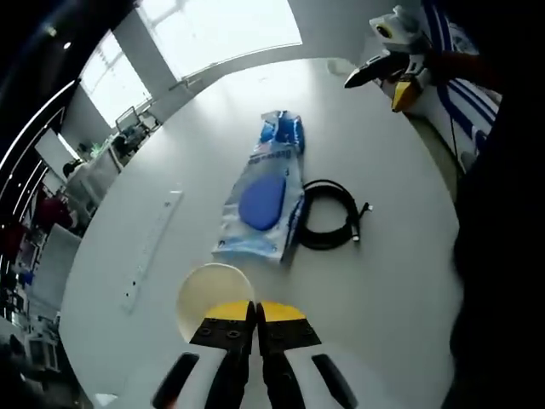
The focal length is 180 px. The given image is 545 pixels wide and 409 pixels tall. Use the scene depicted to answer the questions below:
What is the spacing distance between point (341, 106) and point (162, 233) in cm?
58.9

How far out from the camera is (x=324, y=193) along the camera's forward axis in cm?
28.6

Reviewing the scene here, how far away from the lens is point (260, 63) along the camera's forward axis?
1669 mm

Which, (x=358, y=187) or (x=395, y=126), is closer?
(x=358, y=187)

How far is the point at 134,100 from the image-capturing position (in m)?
2.265

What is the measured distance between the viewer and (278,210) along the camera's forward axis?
27.7 cm

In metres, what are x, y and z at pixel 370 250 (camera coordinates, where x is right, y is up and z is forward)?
(0.146, -0.047, 0.216)

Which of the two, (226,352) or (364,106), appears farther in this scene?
(364,106)

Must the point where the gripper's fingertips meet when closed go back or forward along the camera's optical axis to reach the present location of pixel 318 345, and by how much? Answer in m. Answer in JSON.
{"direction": "back", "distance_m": 0.066}

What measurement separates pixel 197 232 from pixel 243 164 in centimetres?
17.9

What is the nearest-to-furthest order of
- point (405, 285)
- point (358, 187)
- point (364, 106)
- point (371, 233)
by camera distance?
point (405, 285) → point (371, 233) → point (358, 187) → point (364, 106)

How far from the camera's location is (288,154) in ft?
1.059

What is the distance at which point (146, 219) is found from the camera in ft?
1.418

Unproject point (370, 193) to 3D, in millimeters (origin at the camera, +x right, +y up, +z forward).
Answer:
(174, 36, 259)

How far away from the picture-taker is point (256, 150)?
385mm

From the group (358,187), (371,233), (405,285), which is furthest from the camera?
(358,187)

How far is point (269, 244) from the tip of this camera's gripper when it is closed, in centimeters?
12.7

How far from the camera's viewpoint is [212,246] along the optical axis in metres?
0.307

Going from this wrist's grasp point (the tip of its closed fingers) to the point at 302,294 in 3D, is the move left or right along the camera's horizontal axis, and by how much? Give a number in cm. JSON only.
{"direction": "right", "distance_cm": 5.2}

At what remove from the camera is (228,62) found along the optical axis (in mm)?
1747

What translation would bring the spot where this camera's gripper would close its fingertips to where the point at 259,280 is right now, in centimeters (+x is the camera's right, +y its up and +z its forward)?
(-0.5, -4.2, 12.4)

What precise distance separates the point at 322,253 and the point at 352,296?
0.074m

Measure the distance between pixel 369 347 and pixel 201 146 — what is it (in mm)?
641

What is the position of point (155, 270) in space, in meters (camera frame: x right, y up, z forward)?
(-0.235, -0.117, 0.325)

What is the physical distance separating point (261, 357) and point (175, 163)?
589 millimetres

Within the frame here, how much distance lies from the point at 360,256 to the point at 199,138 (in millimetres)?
611
